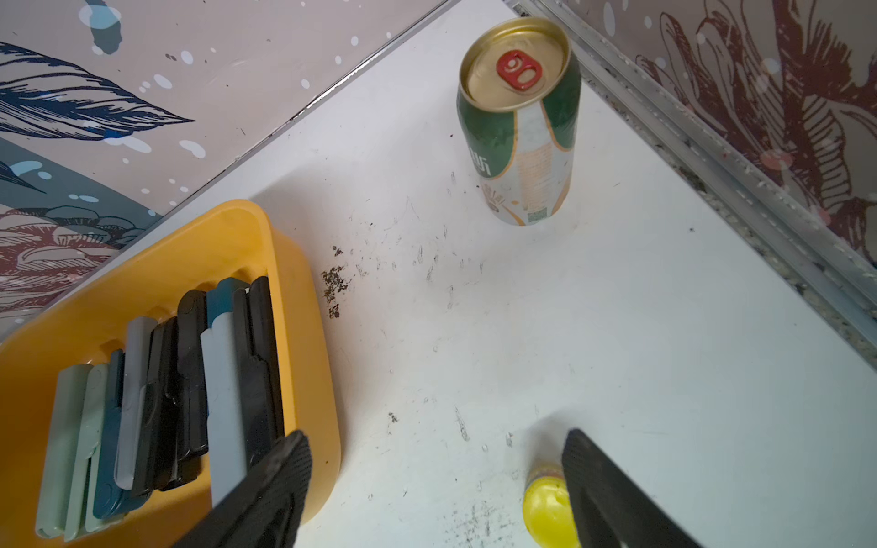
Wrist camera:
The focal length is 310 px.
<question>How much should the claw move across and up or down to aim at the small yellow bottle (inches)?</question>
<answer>Right: 2.3 in and down: 3.6 in</answer>
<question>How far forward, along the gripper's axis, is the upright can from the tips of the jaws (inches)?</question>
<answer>4.0 in</answer>
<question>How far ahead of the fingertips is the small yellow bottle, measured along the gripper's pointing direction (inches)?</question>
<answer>1.2 in</answer>
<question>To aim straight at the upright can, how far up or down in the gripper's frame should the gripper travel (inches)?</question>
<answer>Up: 3.2 in</answer>
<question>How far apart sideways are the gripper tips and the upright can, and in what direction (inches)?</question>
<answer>Right: 1.5 in</answer>
